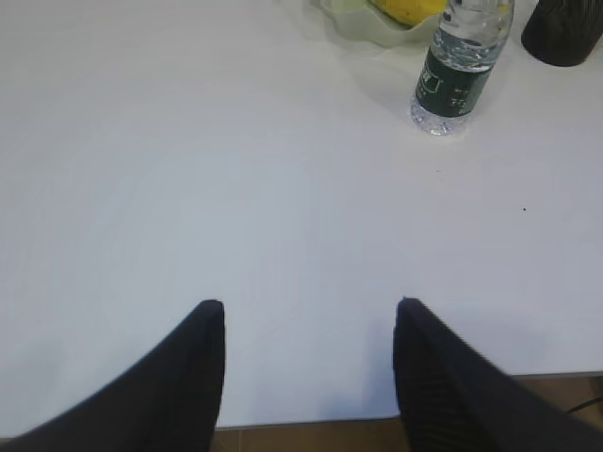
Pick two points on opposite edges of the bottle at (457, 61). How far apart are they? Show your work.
Actual size ≈ 5.5 cm
Endpoints: (429, 51), (489, 73)
Size in the image = √((489 − 429)² + (73 − 51)²) = 64 px
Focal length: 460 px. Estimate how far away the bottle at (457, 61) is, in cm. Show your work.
Depth = focal length × actual size ÷ size in the image = 460 × 5.5 ÷ 64 = 39.5 cm
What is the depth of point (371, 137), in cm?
46.8
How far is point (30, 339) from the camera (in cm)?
34.2
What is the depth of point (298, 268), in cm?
38.4
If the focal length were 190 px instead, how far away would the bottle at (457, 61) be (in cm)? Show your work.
Depth = focal length × actual size ÷ size in the image = 190 × 5.5 ÷ 64 = 16.3 cm
